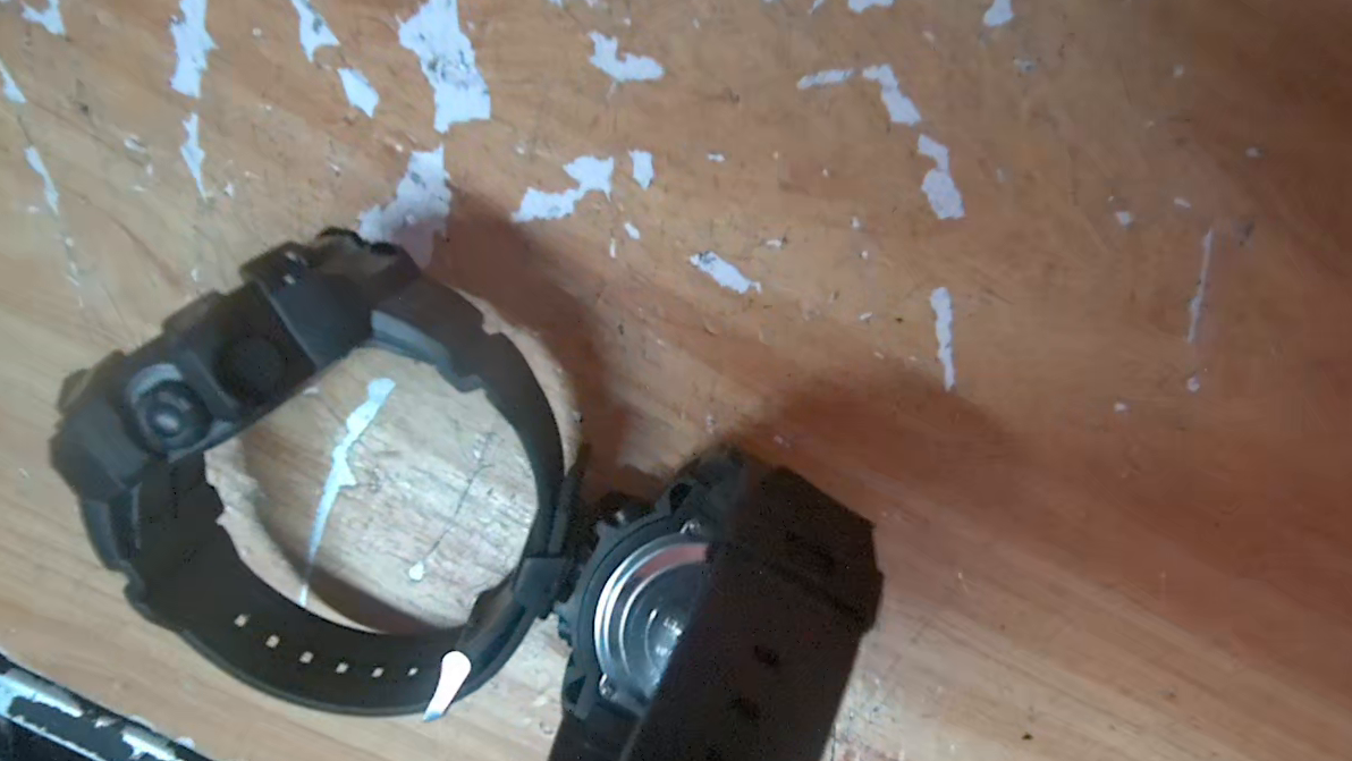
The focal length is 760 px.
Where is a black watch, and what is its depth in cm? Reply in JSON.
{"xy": [332, 296], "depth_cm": 11.1}
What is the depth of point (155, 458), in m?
0.107
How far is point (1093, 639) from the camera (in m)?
0.162
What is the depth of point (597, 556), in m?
0.137
